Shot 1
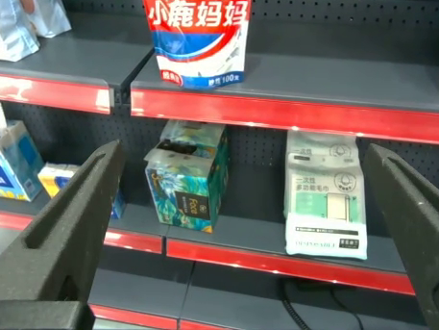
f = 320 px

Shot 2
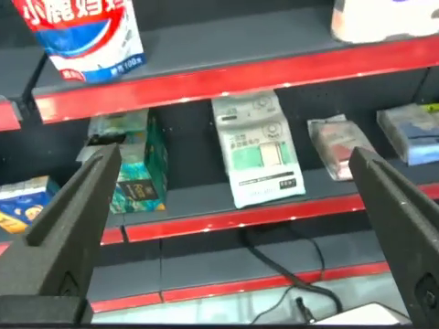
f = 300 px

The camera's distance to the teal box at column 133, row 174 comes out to 61 centimetres.
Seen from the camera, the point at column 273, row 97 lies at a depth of 79 centimetres.
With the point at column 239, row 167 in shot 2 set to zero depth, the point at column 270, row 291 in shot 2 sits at 29 centimetres.
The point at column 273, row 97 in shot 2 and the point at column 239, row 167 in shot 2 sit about 22 centimetres from each other.
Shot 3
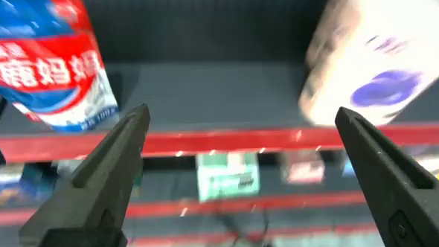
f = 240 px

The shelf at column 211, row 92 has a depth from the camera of 40 centimetres.
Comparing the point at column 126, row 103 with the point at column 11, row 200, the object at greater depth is the point at column 11, row 200.
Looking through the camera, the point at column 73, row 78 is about 29 centimetres away.
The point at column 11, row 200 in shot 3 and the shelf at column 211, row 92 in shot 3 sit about 63 centimetres from each other.
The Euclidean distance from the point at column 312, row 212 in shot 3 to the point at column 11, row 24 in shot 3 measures 114 centimetres.
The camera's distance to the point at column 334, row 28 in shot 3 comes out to 30 centimetres.
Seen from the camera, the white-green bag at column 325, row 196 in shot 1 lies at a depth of 70 centimetres.
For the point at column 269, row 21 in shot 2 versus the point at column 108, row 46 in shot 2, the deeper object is the point at column 269, row 21 in shot 2.
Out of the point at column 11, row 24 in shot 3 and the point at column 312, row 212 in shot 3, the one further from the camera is the point at column 312, row 212 in shot 3.
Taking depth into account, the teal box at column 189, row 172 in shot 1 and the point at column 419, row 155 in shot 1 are 60 centimetres apart.
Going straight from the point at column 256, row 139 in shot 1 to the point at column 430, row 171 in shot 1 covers 46 centimetres.
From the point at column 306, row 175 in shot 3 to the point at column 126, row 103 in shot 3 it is 58 centimetres.
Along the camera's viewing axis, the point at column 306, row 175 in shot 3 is 74 centimetres out.
